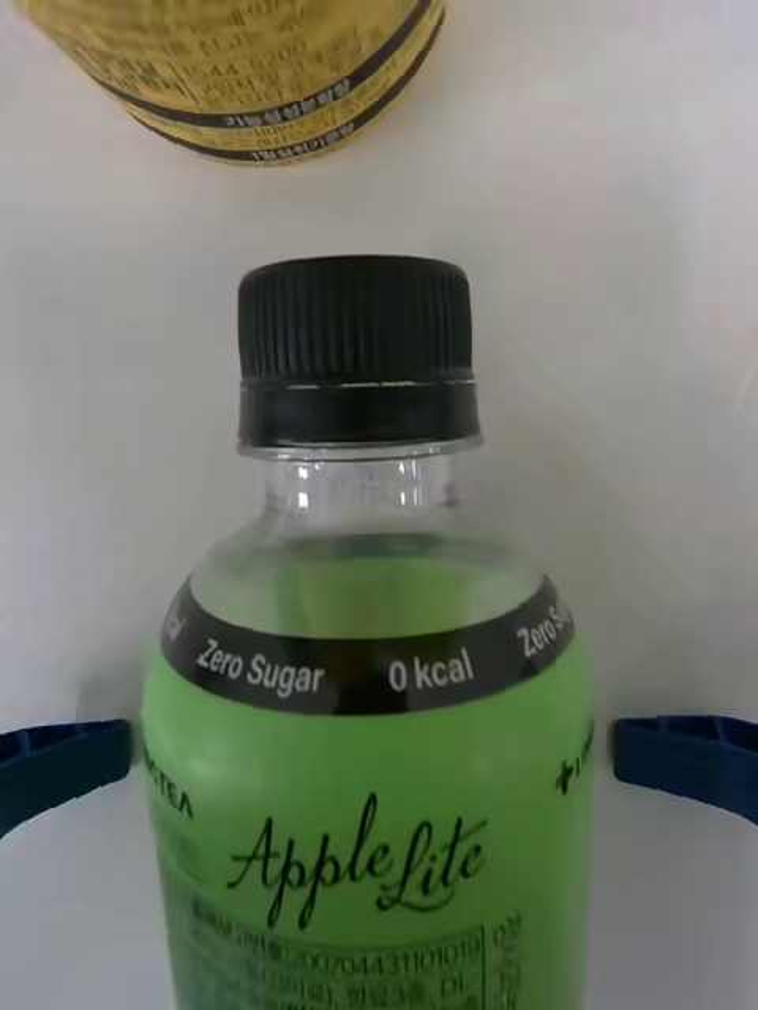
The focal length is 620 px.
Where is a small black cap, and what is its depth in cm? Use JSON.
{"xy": [335, 349], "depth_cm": 6.8}
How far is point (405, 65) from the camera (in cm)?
8.7
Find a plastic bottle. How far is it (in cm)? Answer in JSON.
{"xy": [362, 737], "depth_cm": 6.1}
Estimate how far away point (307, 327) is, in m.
0.068
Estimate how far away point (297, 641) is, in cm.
6.6
